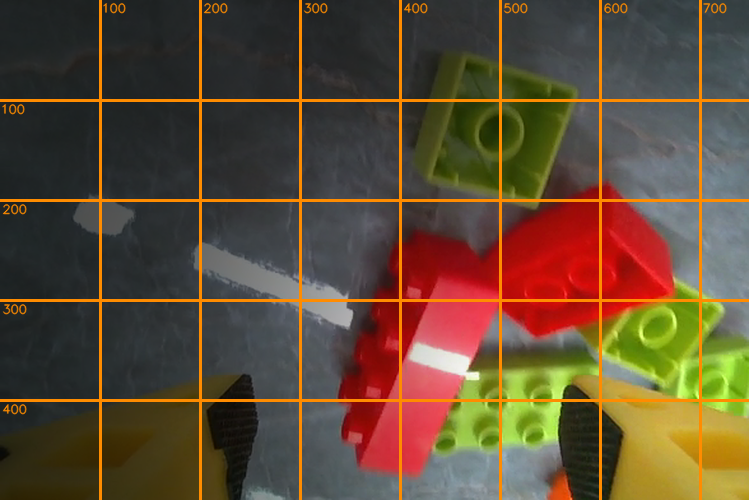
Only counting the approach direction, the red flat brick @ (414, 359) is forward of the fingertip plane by 3.3 centimetres.
